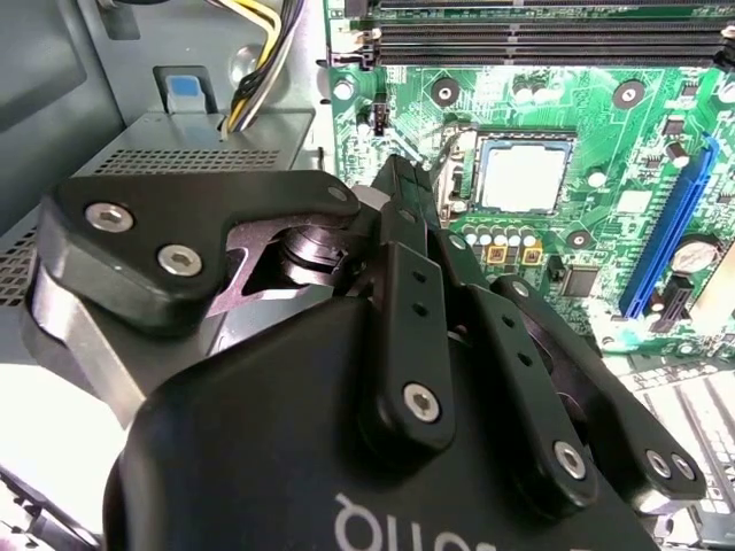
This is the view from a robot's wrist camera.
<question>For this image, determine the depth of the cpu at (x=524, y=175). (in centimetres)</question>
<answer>21.1 cm.</answer>
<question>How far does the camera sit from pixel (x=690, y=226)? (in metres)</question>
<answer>0.227 m.</answer>
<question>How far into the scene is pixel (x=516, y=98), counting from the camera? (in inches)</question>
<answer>7.6 in.</answer>
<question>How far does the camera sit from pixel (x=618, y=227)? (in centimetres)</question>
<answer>23.2 cm.</answer>
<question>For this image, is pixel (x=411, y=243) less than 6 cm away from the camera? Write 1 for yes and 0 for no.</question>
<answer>0</answer>
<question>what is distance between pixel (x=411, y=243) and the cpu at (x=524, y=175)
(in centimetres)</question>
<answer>11.7 cm.</answer>
